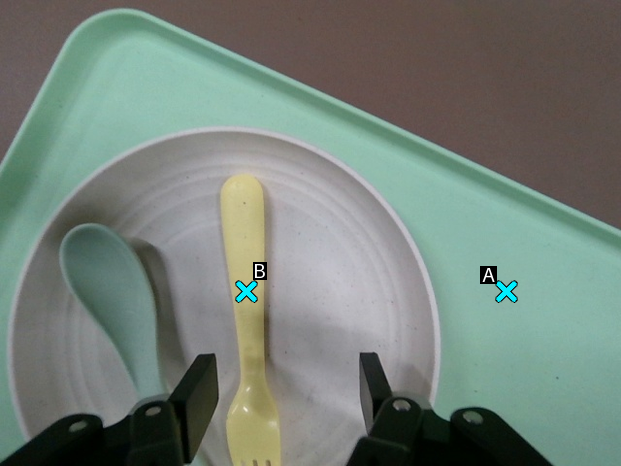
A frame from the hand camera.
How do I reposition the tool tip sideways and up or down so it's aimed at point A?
Right by 11.0 centimeters, up by 2.7 centimeters
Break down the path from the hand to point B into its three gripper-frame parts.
Left by 2.2 centimeters, up by 2.8 centimeters, forward by 2.7 centimeters
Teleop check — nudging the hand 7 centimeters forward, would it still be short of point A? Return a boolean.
False
